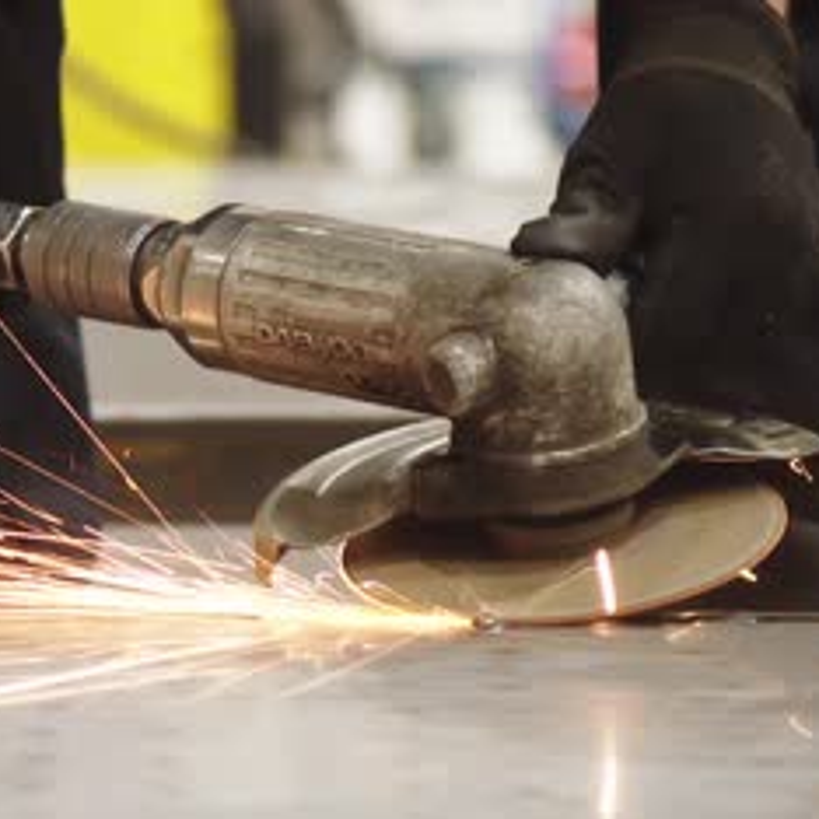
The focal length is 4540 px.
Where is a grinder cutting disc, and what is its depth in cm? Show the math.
Location: (579, 561)
Edge pixels: (355, 582), (785, 530)
Apparent size = √((785 − 355)² + (582 − 530)²) = 433 px
Actual size ≈ 17.1 cm
Depth = focal length × actual size / apparent size = 4540 × 17.1 / 433 = 179.3 cm
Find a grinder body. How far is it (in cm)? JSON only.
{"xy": [369, 337], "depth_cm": 180.9}
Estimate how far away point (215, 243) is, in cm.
185.9
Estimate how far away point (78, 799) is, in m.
1.507
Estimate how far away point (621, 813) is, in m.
1.487
